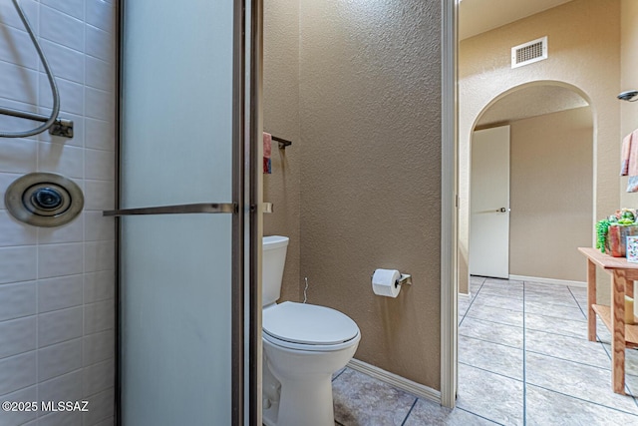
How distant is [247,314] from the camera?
62 centimetres

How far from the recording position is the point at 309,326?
1116mm

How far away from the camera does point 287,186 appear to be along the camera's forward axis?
5.78 ft

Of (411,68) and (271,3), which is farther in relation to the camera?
(271,3)

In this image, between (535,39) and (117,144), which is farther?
(535,39)

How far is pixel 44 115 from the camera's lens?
3.05 ft

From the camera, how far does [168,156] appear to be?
0.81 m

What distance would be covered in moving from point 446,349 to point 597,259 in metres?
1.12

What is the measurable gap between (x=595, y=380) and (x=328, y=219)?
167 cm

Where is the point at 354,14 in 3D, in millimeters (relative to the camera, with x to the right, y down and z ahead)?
(206, -1156, 1604)

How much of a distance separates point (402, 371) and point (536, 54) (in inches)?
112

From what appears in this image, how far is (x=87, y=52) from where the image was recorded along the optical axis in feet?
3.38

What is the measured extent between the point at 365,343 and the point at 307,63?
1.78 m

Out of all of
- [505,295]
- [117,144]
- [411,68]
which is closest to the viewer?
[117,144]

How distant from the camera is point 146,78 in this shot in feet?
3.09

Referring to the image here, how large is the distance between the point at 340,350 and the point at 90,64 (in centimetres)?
141

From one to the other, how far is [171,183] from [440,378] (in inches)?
55.4

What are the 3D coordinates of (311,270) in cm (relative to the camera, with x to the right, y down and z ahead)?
(-5, 38, 179)

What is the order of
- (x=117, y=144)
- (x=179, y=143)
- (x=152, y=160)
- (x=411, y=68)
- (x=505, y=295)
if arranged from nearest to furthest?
(x=179, y=143) < (x=152, y=160) < (x=117, y=144) < (x=411, y=68) < (x=505, y=295)

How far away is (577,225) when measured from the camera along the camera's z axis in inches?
134

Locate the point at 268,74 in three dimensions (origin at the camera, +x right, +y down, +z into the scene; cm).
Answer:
(-30, -83, 164)

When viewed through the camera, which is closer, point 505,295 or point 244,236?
point 244,236

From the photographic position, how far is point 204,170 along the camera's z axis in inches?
26.8
